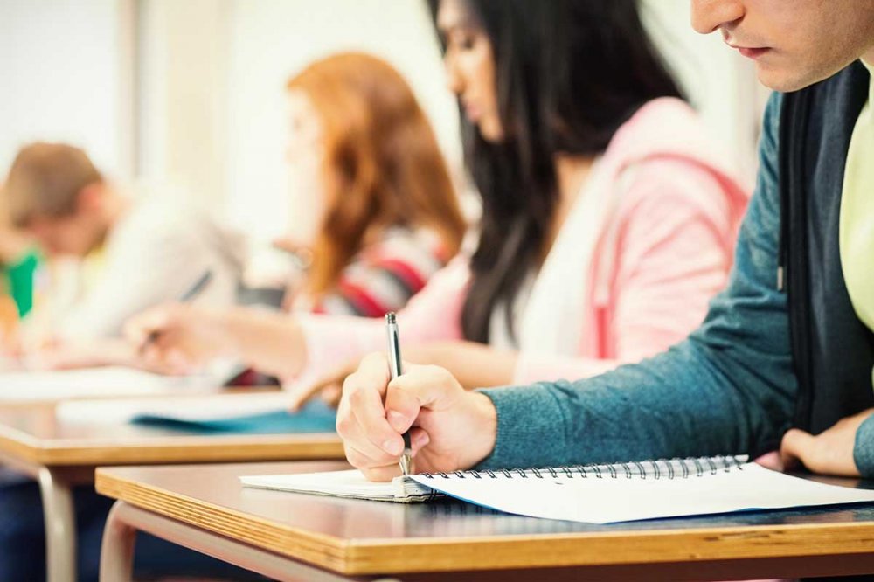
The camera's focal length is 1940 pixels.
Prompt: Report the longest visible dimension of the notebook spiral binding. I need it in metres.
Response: Approx. 0.28 m

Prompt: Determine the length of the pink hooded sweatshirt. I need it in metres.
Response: Approx. 0.61 m

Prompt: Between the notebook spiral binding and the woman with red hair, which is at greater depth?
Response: The woman with red hair

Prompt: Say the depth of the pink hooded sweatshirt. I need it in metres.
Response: Approx. 2.44 m

